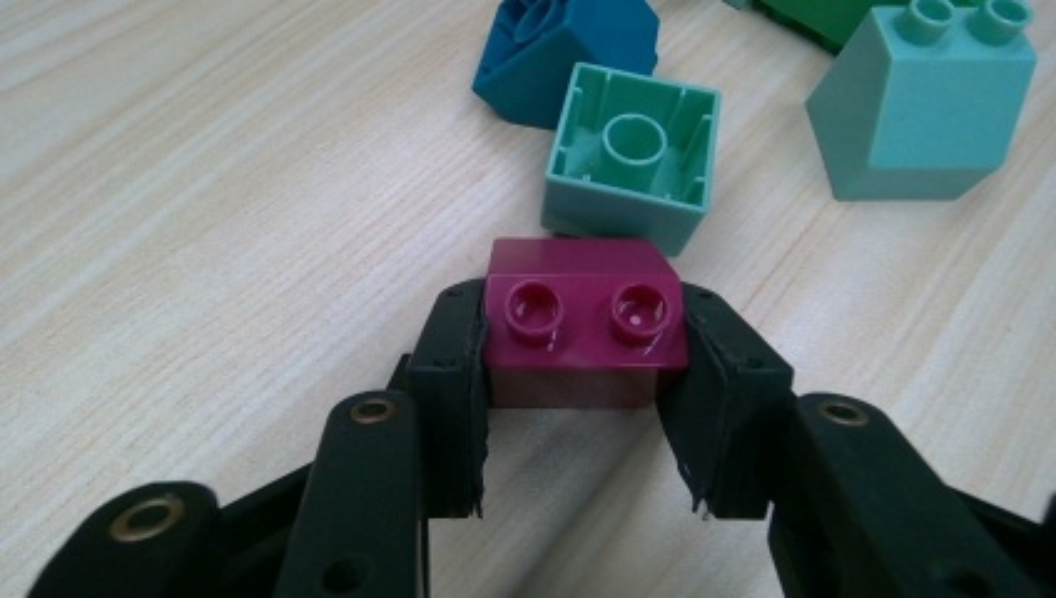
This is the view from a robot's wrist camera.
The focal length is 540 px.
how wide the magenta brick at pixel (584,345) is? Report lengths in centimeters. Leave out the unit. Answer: 3
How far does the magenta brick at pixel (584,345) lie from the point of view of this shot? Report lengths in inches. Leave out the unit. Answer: 3
